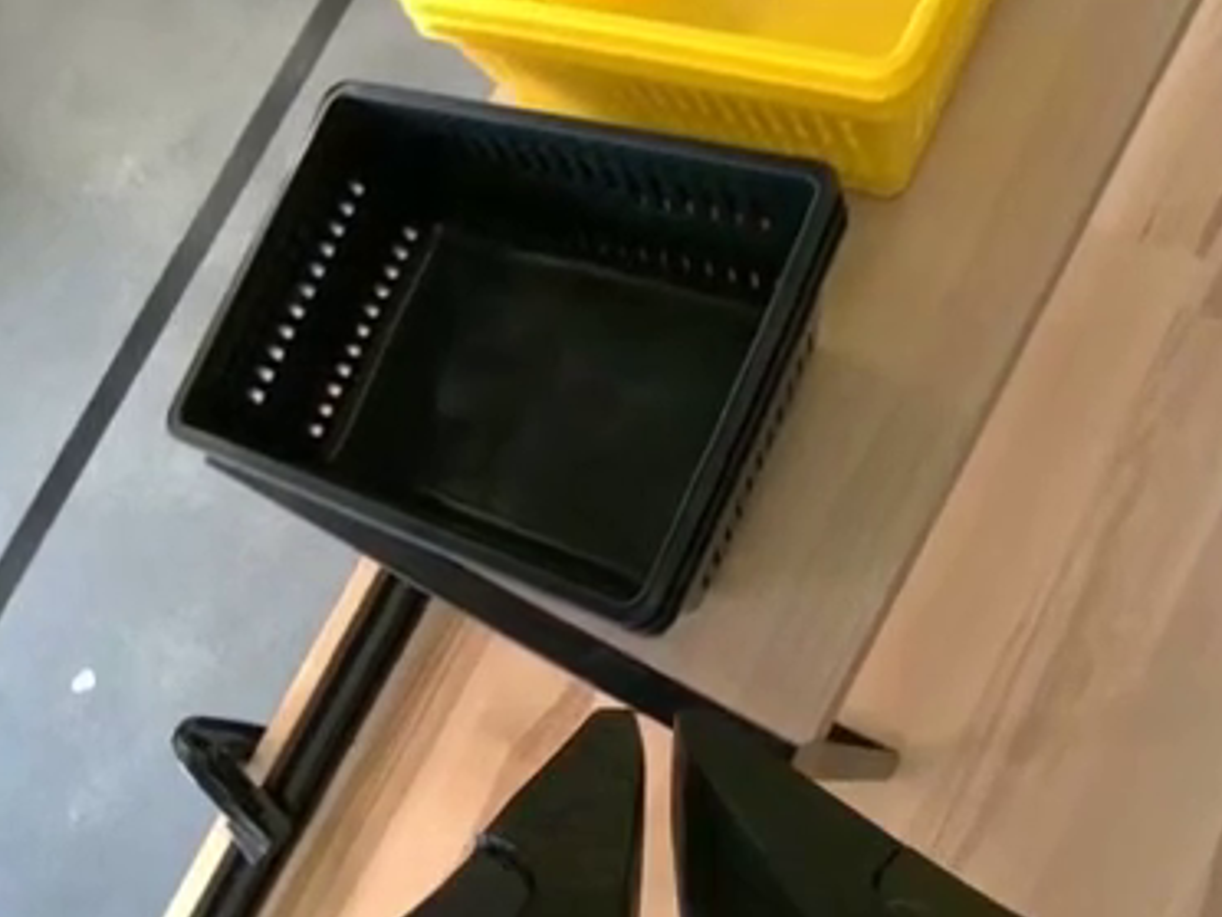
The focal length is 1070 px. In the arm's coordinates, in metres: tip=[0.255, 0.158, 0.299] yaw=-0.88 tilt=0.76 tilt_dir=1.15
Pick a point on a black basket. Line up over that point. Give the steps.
Black basket: at (507, 350)
Going straight down, the gripper lands at: (945, 877)
Error right in the image ≈ -0.105 m
Error up in the image ≈ 0.162 m
Image right, in the arm's axes = (cos(yaw), sin(yaw)) = (cos(-0.88), sin(-0.88)) = (0.637, -0.771)
Image up, in the arm's axes = (-sin(yaw), cos(yaw)) = (0.771, 0.637)
Move = error right * image right + error up * image up = -0.105 * (0.637, -0.771) + 0.162 * (0.771, 0.637) = (0.058, 0.184) m
New position = tip + move = (0.255, 0.158) + (0.058, 0.184) = (0.313, 0.342) m
Distance to move = sqrt(0.058^2 + 0.184^2) = 0.193 m
Lined up to begin with (within 0.02 m)? 0.193 >= 0.02, so no
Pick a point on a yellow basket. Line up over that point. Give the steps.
Yellow basket: at (790, 64)
Going straight down, the gripper lands at: (945, 877)
Error right in the image ≈ 0.002 m
Error up in the image ≈ 0.186 m
Image right, in the arm's axes = (cos(yaw), sin(yaw)) = (cos(-0.88), sin(-0.88)) = (0.637, -0.771)
Image up, in the arm's axes = (-sin(yaw), cos(yaw)) = (0.771, 0.637)
Move = error right * image right + error up * image up = 0.002 * (0.637, -0.771) + 0.186 * (0.771, 0.637) = (0.145, 0.117) m
New position = tip + move = (0.255, 0.158) + (0.145, 0.117) = (0.400, 0.275) m
Distance to move = sqrt(0.145^2 + 0.117^2) = 0.186 m
Lined up to begin with (within 0.02 m)? 0.186 >= 0.02, so no
